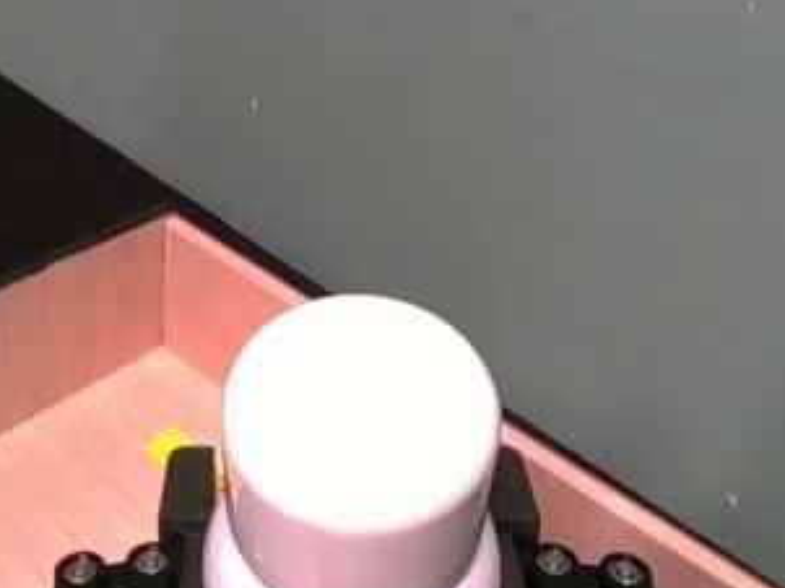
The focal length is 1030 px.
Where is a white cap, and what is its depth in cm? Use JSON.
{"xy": [360, 404], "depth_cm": 12.3}
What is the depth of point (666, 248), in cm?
40.0
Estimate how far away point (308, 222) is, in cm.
55.2
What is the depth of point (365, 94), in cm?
49.1
